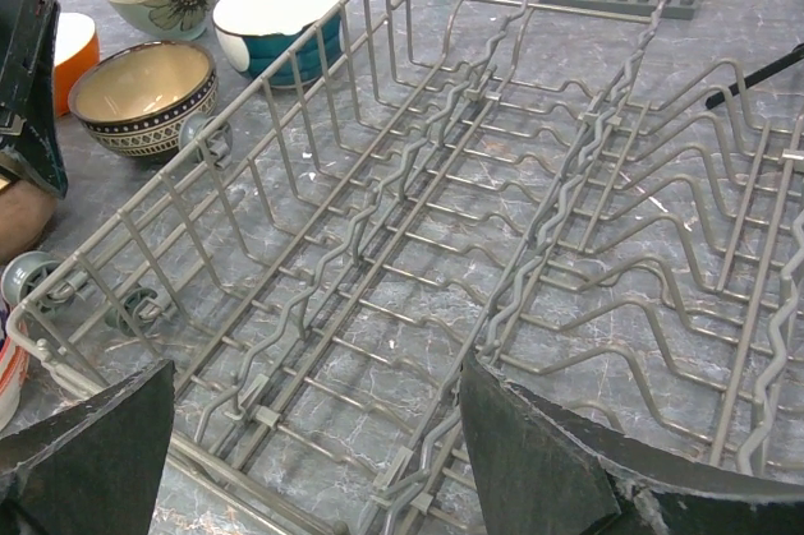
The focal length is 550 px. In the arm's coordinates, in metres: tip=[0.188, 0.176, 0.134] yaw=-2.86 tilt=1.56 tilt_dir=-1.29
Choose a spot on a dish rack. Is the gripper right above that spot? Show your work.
Dish rack: at (500, 192)
Going straight down, the gripper lands at: (365, 518)
Offset right in the picture ≈ 0.098 m
Offset up in the picture ≈ 0.203 m
Picture right, in the arm's axes = (cos(yaw), sin(yaw)) = (cos(-2.86), sin(-2.86)) = (-0.961, -0.278)
Picture up, in the arm's axes = (-sin(yaw), cos(yaw)) = (0.278, -0.961)
Move = offset right * picture right + offset up * picture up = 0.098 * (-0.961, -0.278) + 0.203 * (0.278, -0.961) = (-0.038, -0.222) m
Goal = tip + move = (0.188, 0.176) + (-0.038, -0.222) = (0.150, -0.046) m
Length of the move = sqrt((-0.038)^2 + (-0.222)^2) = 0.225 m
Lined up (within 0.02 m)? 0.225 >= 0.02, so no
